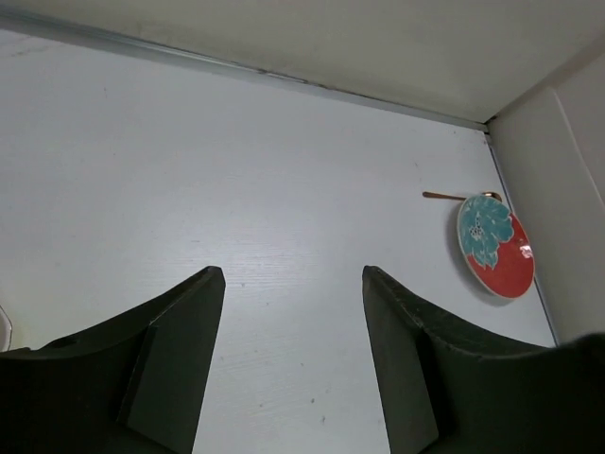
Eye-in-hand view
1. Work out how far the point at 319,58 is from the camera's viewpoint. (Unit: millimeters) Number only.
630
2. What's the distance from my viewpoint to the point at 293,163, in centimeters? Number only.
58.1
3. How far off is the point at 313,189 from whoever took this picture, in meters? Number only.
0.581
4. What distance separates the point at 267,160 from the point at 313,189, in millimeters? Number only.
83
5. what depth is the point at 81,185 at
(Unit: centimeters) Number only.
42.6
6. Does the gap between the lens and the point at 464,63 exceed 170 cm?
No.
